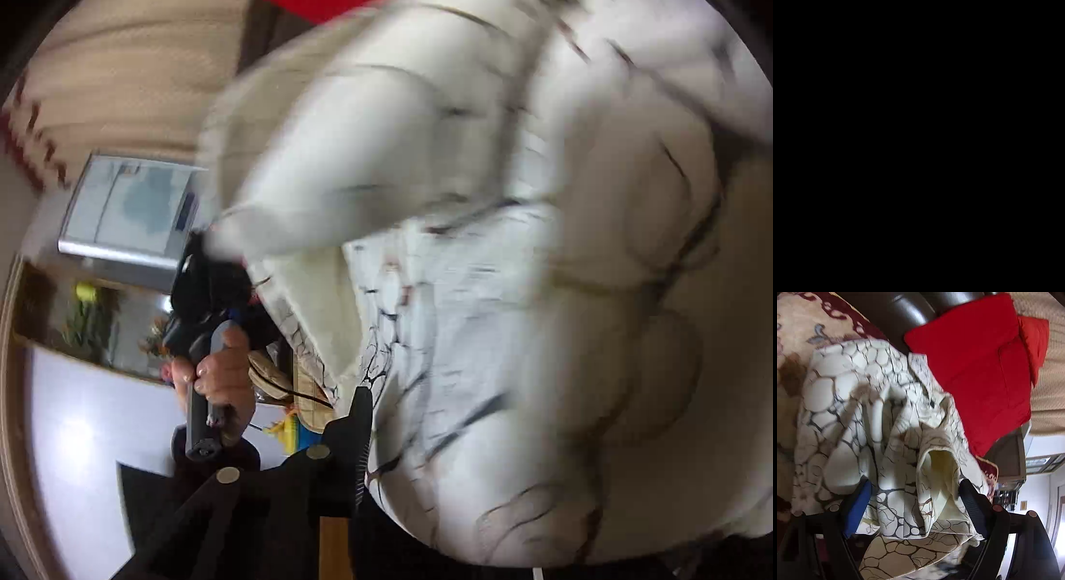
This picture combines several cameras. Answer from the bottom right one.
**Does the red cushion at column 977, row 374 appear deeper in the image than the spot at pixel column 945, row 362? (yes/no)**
yes

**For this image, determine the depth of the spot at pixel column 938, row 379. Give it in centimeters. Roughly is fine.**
around 41 centimeters

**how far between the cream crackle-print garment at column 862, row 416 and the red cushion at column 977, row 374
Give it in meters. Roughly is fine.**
around 0.48 meters

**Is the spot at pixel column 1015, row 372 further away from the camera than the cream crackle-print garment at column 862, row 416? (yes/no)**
yes

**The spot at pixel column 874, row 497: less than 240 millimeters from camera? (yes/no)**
yes

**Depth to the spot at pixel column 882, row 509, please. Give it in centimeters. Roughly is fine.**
around 9 centimeters

